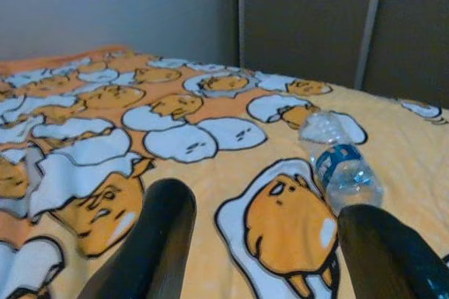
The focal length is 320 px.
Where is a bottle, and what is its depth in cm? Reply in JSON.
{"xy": [348, 180], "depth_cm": 36.8}
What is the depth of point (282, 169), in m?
0.432
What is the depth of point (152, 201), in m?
0.091
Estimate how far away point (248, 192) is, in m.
0.392
